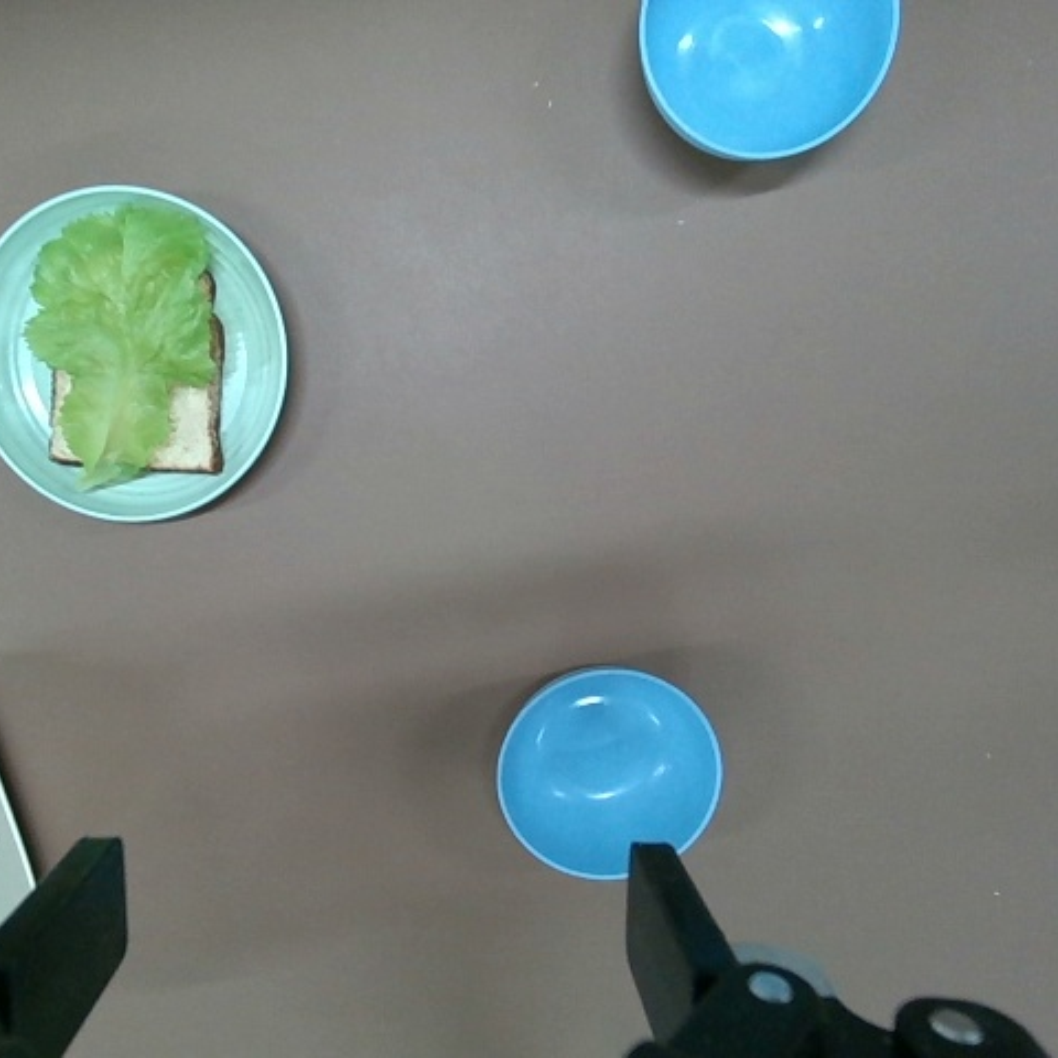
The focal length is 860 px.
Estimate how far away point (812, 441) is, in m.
0.529
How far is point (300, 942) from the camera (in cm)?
60.0
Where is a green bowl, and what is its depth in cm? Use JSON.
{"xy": [9, 384], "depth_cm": 52.4}
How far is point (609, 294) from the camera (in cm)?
52.0
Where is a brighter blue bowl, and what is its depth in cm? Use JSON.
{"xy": [752, 78], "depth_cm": 49.3}
